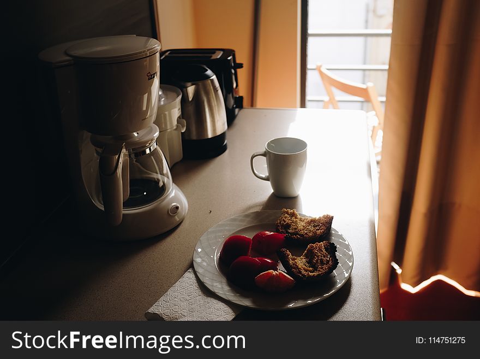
distance from the white coffee maker at x=114, y=135 to the glass coffee carafe at x=127, y=172 ... 70 mm
estimated 3D distance, the patterned paper napkin at x=191, y=303 to the stainless steel electric kettle at x=202, y=112 ... 525 mm
estimated 3D distance, the coffee maker lid at x=113, y=49 to the white ceramic plate at x=258, y=298 ... 423 mm
farther from lens, the stainless steel electric kettle or the white coffee maker ... The stainless steel electric kettle
direct distance pixel x=400, y=259–pixel x=113, y=213 ... 1028 mm
the patterned paper napkin distance from lens ... 1017 mm
